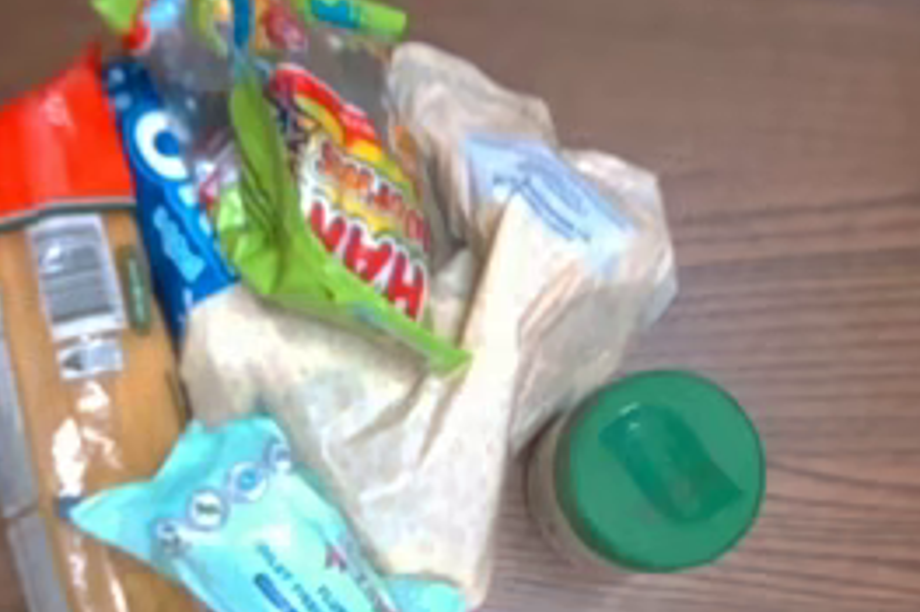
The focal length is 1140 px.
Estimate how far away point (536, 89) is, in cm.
47.8
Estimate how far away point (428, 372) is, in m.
0.406
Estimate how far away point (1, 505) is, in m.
0.401
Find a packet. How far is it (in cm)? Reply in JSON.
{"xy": [232, 522], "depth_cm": 37.0}
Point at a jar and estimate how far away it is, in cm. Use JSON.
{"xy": [645, 473], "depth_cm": 36.8}
